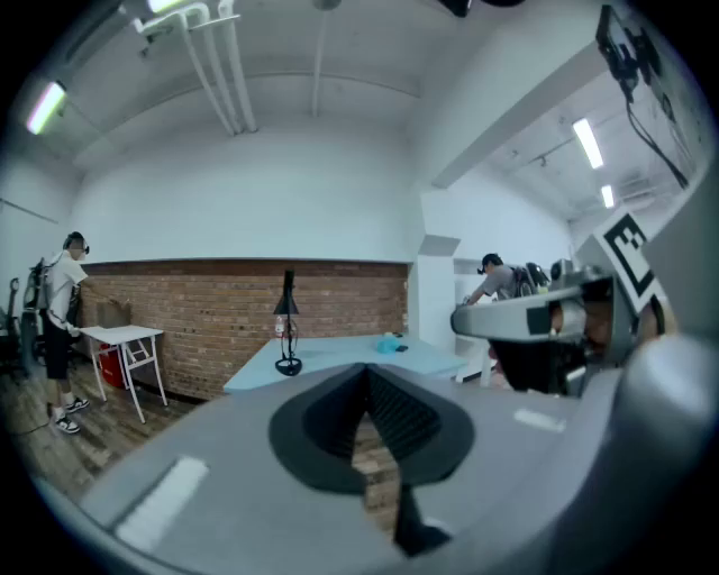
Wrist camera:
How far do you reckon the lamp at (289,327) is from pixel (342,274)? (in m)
They're about 0.79 meters apart.
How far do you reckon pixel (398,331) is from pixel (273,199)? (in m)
They're about 1.62 meters apart.
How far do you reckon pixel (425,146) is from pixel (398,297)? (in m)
They're about 1.54 meters apart.
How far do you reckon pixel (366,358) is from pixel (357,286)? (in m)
They're about 0.70 meters apart.
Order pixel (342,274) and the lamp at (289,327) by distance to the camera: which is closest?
It's the lamp at (289,327).
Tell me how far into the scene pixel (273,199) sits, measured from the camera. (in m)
1.24 meters.
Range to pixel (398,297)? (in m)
Around 1.58 meters.
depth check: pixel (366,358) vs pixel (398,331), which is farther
Pixel (398,331) sits farther back.
